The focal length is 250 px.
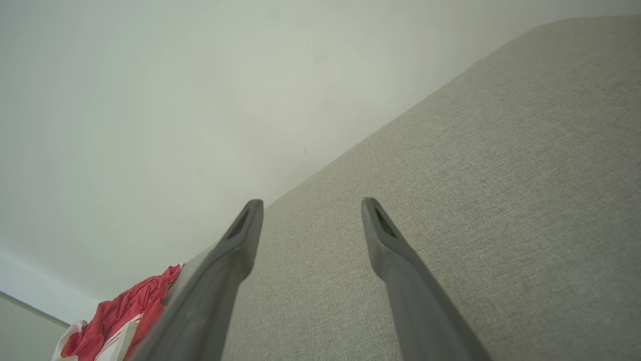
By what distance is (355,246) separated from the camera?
25.9 centimetres

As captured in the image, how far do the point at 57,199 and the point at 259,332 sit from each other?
35.40 inches

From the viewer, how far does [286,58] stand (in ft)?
1.784

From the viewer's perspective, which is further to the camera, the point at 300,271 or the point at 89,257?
the point at 89,257

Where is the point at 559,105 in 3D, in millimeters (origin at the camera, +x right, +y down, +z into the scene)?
(231, -71, 226)

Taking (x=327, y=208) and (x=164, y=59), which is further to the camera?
(x=164, y=59)

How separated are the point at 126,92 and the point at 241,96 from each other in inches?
11.01

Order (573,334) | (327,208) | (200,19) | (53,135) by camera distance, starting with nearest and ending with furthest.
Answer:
(573,334)
(327,208)
(200,19)
(53,135)

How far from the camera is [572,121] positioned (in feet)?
0.674

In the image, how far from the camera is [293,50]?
1.758 ft

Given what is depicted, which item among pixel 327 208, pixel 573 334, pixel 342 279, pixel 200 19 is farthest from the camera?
pixel 200 19

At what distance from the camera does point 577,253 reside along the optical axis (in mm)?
145

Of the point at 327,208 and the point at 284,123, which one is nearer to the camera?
the point at 327,208

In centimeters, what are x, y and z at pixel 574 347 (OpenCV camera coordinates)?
(13.6, 8.9, 12.0)

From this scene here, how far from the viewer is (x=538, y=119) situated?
0.754ft

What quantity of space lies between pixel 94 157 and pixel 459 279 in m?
0.884

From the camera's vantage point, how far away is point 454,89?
37.8cm

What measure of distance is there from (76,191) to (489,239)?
3.347 feet

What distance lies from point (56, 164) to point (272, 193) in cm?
62.8

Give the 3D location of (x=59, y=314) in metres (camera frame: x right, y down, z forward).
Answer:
(-1.035, 0.540, 0.921)

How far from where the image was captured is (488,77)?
1.128 feet

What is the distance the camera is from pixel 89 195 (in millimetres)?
730

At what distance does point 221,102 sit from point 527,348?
64.2 centimetres
